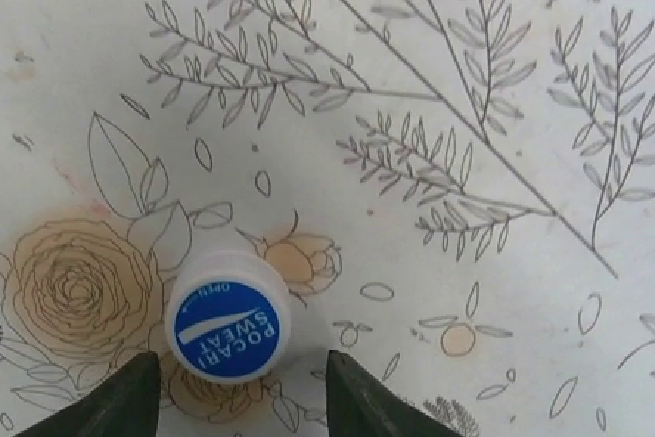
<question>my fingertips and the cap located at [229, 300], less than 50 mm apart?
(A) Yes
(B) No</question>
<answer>A</answer>
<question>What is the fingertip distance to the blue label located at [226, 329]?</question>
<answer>0.019 m</answer>
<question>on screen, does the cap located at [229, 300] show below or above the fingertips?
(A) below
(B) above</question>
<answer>B</answer>
